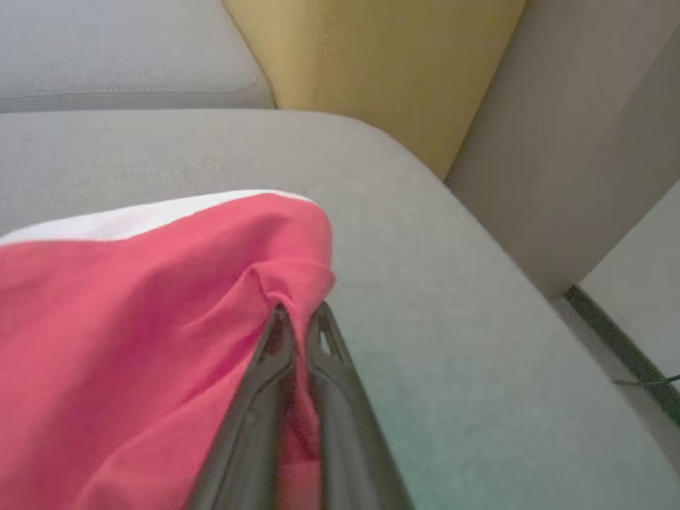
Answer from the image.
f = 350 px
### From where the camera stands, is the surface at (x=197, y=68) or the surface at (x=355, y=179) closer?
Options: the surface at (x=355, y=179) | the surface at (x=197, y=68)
the surface at (x=355, y=179)

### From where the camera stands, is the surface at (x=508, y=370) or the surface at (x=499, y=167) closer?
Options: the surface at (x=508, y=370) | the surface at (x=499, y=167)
the surface at (x=508, y=370)

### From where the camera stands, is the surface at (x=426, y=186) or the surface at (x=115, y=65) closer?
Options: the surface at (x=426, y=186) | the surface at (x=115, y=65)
the surface at (x=426, y=186)

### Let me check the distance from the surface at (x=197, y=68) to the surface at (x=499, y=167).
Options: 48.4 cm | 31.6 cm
48.4 cm

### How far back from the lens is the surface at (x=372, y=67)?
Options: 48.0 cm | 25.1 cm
48.0 cm

